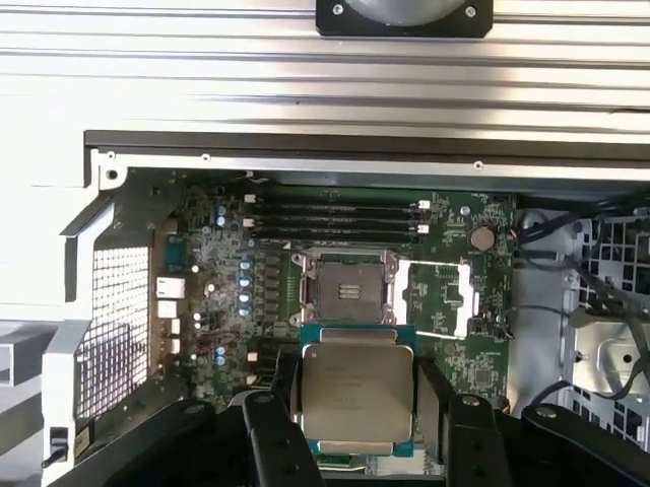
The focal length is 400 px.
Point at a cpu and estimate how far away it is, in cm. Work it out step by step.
Pixel: (358, 391)
Opposite edges: (352, 454), (353, 327)
Apparent span = sqrt((353 - 352)^2 + (454 - 327)^2) = 127 px
Actual span ≈ 4.9 cm
Depth = focal length * actual span / apparent span = 400 * 4.9 / 127 = 15.4 cm
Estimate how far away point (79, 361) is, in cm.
22.1
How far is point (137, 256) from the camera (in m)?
0.303
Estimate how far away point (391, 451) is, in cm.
15.6
